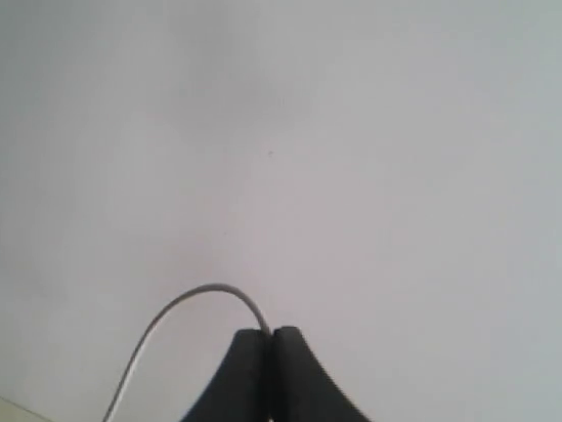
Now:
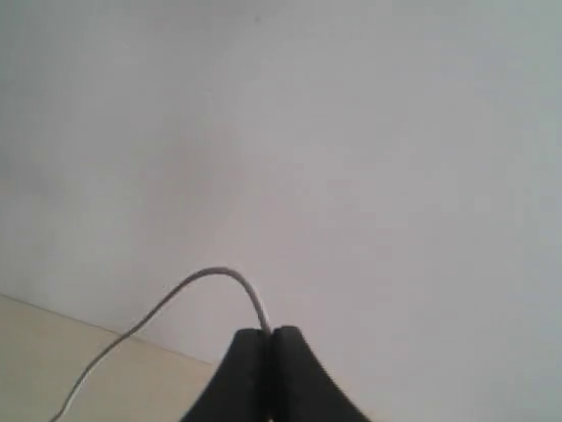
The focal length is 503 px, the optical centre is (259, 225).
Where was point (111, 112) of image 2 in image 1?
[127, 221]
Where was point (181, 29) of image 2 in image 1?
[203, 156]
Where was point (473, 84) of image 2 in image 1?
[463, 228]
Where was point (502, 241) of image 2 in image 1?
[492, 377]
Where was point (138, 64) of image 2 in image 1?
[160, 181]
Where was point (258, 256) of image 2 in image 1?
hidden
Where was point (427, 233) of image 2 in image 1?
[419, 362]
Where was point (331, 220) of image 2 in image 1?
[326, 341]
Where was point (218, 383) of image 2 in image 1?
on the gripper
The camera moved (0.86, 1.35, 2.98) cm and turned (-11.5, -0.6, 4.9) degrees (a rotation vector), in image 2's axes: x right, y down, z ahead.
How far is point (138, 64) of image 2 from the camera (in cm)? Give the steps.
In image 1: (160, 181)
Lens distortion: small
With the camera's turn undone = (160, 181) rotated by (11.5, 0.6, -4.9) degrees = (154, 85)
Disparity in y = 85 - 64 = 21 px
Pixels from centre = 85 - 225 = -140 px
Depth = (focal length * move down - pixels from centre * move ahead) / disparity = (503 * 1.35 - (-140) * 2.98) / 21 = (679.05 - (-417.2)) / 21 = 1096.25 / 21 = 52.2 cm
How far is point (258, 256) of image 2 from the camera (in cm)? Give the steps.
In image 1: hidden, so can't triangulate
Depth: about 64.1 cm
